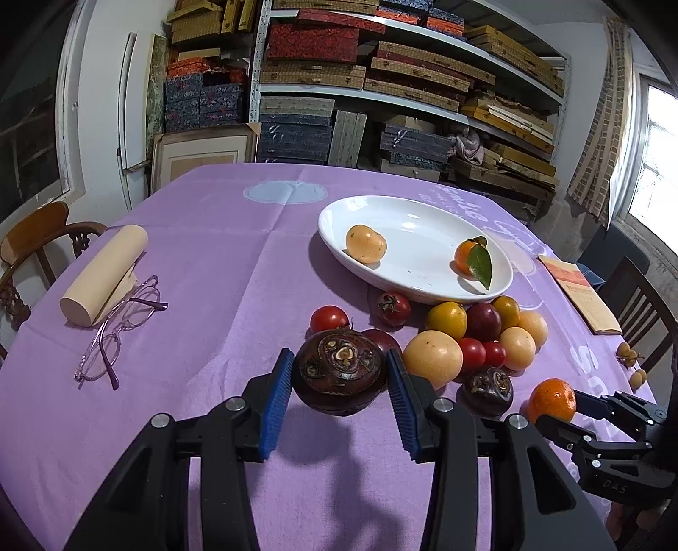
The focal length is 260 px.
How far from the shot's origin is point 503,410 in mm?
154

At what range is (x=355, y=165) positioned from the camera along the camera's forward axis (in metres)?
1.338

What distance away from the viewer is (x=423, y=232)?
385 mm

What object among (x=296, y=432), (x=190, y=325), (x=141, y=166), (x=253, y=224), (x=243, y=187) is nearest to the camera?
(x=296, y=432)

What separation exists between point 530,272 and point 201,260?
0.503 metres

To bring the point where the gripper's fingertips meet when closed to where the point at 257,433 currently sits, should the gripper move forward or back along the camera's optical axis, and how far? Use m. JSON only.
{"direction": "back", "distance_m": 0.065}

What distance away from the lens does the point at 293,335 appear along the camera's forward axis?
21.0 centimetres

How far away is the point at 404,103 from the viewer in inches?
42.47

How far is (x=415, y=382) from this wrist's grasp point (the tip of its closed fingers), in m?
0.049

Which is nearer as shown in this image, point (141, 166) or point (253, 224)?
point (253, 224)

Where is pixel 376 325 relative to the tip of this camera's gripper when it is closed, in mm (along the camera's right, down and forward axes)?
(32, -2, 100)

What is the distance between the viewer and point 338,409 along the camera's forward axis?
0.103m

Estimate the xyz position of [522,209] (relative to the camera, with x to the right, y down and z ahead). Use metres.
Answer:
(1.175, -0.513, 1.330)

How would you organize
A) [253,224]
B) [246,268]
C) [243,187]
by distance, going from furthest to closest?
[243,187]
[253,224]
[246,268]

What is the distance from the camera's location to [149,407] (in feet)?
0.438

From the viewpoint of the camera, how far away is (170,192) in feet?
1.476

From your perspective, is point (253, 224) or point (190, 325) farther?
point (253, 224)

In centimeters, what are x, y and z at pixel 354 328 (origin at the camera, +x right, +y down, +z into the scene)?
(1.2, 3.4, 22.5)

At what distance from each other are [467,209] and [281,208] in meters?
0.450

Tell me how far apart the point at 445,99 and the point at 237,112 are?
44.59 inches

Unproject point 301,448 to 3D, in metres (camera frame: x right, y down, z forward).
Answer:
(-0.024, 0.099, 0.139)

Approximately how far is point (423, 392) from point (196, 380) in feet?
0.518

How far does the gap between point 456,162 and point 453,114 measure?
0.304 metres

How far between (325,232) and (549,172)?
179.1cm

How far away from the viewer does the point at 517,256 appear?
407 mm

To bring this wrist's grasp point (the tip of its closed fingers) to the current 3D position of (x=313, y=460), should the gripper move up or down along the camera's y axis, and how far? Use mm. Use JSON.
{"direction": "down", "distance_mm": 69}
